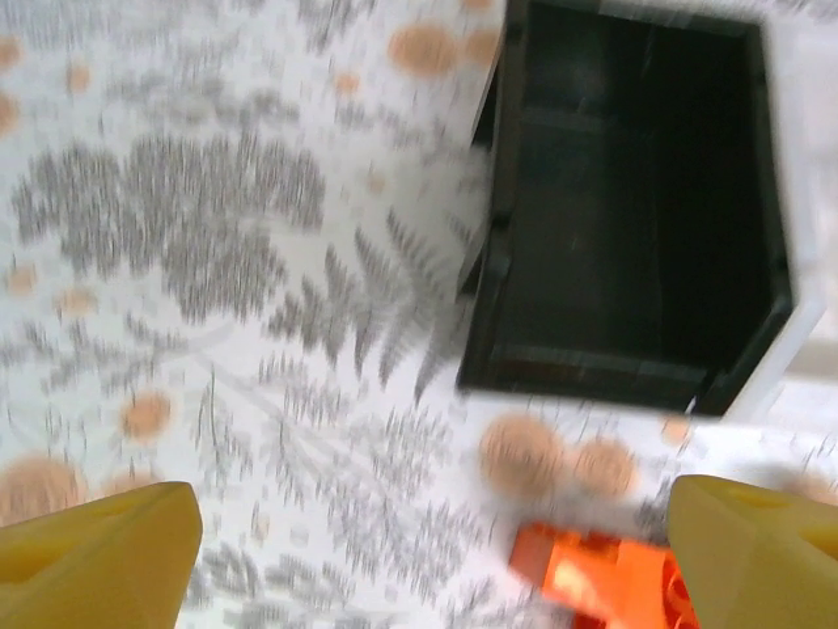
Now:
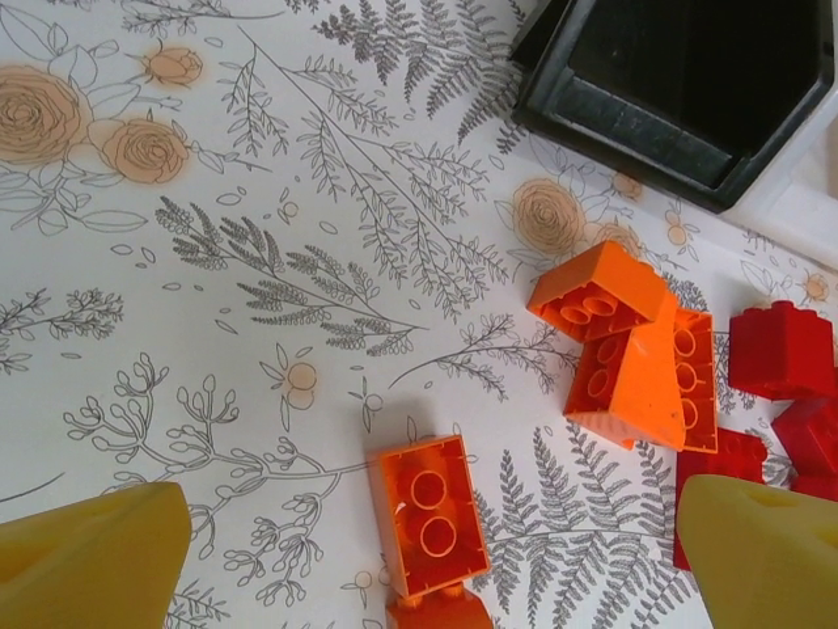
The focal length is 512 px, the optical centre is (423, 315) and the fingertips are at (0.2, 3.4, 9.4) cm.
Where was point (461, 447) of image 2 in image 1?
out of view
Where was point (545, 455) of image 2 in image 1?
out of view
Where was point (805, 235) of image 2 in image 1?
[824, 422]
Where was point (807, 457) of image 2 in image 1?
out of view
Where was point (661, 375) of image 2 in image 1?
out of view
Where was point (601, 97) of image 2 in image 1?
[540, 357]
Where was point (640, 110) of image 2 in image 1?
[588, 356]
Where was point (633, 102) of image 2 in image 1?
[578, 350]
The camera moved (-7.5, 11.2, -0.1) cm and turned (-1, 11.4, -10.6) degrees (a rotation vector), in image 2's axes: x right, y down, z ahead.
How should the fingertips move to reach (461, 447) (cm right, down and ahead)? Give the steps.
In image 1: out of view, so can't triangulate
Depth by eye ≈ 18.2 cm
Right of the camera = (x - centre x) × depth / focal length = (461 - 423) × 18.2 / 512 = 1.4 cm
Down from the camera = (y - centre y) × depth / focal length = (447 - 315) × 18.2 / 512 = 4.7 cm
Offset = (right, down, depth) - fingertips = (1.4, 4.7, 18.2) - (0.2, 3.4, 9.4) = (1.2, 1.3, 8.8) cm
Between the fingers? no
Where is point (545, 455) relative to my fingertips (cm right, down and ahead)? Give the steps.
In image 1: out of view, so can't triangulate
Depth by eye ≈ 21.9 cm
Right of the camera = (x - centre x) × depth / focal length = (545 - 423) × 21.9 / 512 = 5.2 cm
Down from the camera = (y - centre y) × depth / focal length = (455 - 315) × 21.9 / 512 = 6.0 cm
Offset = (right, down, depth) - fingertips = (5.2, 6.0, 21.9) - (0.2, 3.4, 9.4) = (5.0, 2.6, 12.5) cm
Between the fingers? no
